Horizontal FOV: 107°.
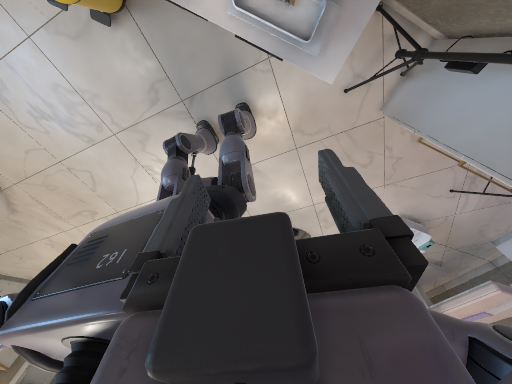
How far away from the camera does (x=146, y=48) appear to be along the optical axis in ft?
3.534

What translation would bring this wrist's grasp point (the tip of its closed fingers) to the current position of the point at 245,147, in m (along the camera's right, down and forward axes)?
(-0.046, -0.168, 0.612)

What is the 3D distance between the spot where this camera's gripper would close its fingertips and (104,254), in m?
0.355

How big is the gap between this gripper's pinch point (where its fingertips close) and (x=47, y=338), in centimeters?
41.5

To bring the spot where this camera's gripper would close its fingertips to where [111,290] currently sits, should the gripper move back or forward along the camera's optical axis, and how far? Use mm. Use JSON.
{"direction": "forward", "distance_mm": 106}

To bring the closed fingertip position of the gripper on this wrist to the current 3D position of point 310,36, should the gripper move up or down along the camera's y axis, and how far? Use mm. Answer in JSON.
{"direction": "up", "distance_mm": 350}

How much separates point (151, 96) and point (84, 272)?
1.239 metres

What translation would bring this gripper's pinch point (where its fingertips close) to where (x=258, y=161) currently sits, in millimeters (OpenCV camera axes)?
(17, -227, 1336)

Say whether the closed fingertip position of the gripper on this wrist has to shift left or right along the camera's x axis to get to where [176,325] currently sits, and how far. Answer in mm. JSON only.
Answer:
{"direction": "left", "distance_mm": 19}

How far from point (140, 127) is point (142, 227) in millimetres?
1273

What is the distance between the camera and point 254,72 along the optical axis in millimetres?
1135

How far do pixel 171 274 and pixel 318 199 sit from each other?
174.4cm

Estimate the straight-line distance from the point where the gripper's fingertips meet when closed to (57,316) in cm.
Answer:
35.5

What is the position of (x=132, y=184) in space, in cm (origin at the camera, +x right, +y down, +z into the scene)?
(-107.8, -6.5, 165.8)

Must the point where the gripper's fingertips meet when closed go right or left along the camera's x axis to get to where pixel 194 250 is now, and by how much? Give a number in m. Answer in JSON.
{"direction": "left", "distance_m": 0.020}

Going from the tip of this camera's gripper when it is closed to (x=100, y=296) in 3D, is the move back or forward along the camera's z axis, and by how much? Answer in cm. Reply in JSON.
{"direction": "forward", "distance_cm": 10.5}

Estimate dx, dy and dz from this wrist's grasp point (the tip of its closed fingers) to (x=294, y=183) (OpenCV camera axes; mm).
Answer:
(324, -60, 1455)

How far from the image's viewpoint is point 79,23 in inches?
40.10

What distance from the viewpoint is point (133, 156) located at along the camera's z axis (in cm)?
149.4

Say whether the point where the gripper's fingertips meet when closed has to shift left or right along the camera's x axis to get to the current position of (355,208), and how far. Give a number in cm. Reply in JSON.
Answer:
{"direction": "right", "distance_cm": 4.5}
